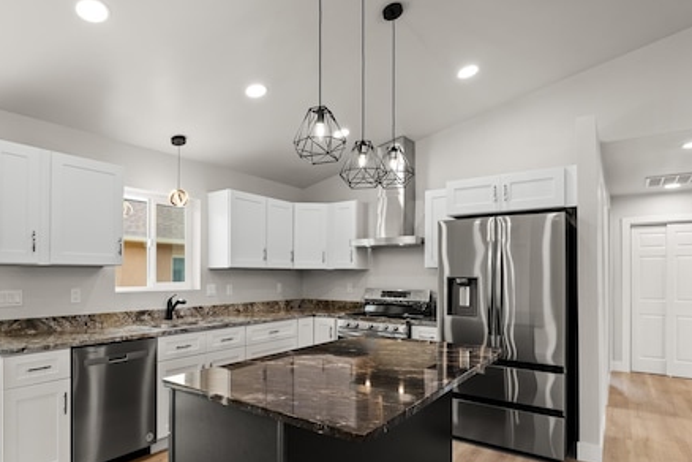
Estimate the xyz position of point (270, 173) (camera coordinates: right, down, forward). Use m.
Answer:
(-0.87, -0.64, 5.21)

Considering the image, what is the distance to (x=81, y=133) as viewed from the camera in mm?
3500

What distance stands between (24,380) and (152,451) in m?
1.15

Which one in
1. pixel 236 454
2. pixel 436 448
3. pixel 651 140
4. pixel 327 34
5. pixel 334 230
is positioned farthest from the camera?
pixel 334 230

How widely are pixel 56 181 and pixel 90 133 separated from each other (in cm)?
74

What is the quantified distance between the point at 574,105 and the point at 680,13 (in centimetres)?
89

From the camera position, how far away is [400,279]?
5.15 m

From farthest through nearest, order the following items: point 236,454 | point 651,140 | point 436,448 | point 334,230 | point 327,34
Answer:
point 334,230, point 651,140, point 327,34, point 436,448, point 236,454

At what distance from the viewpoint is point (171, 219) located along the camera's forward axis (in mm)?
4356

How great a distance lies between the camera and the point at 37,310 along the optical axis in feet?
10.1

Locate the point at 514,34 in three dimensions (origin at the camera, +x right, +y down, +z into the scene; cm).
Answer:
(119, -140, 361)

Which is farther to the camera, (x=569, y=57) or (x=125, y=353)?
(x=569, y=57)

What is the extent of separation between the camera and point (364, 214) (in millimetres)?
5324

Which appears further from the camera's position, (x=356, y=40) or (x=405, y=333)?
(x=405, y=333)

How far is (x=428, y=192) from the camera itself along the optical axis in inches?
188

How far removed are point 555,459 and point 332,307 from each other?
9.45ft

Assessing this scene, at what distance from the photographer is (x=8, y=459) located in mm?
2290

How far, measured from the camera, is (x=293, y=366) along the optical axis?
2.08m

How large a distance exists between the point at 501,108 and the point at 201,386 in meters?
4.13

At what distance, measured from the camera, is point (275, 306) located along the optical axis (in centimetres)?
534

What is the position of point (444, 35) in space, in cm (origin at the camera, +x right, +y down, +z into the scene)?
(68, -136, 348)

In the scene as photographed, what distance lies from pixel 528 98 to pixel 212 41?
304 centimetres

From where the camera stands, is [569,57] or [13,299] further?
[569,57]
